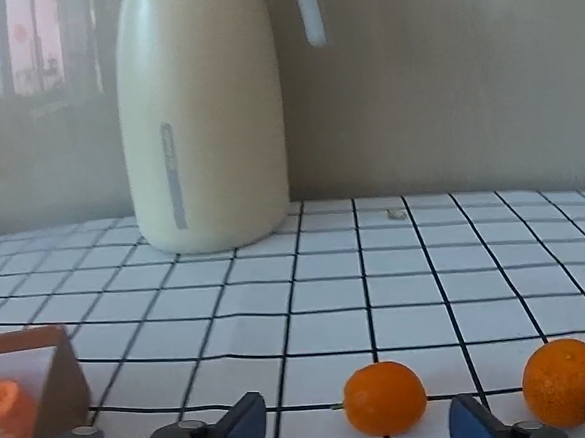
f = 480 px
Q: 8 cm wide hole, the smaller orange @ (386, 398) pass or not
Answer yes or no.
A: yes
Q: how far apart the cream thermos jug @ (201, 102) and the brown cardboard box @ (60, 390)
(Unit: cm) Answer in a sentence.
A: The segment joining the cream thermos jug @ (201, 102) and the brown cardboard box @ (60, 390) has a length of 21.9 cm.
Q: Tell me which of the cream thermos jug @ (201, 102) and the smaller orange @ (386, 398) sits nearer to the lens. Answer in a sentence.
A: Of the cream thermos jug @ (201, 102) and the smaller orange @ (386, 398), the shallower in depth is the smaller orange.
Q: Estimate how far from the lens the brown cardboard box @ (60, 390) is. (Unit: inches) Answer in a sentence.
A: From the lens, the brown cardboard box @ (60, 390) is about 7.0 in away.
